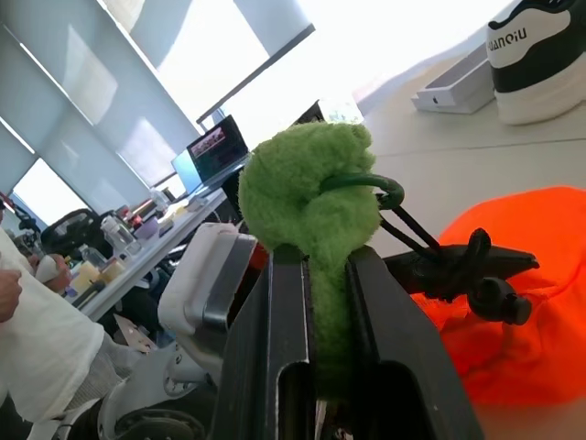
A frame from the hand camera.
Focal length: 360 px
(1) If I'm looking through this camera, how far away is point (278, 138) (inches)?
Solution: around 3.9 inches
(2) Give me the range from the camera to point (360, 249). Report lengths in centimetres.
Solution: around 8.6 centimetres
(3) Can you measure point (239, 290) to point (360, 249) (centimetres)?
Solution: around 5.1 centimetres
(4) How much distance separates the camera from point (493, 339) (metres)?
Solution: around 0.189 metres
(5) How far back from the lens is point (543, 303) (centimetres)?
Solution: around 17.4 centimetres
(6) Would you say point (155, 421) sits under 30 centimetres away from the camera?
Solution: yes
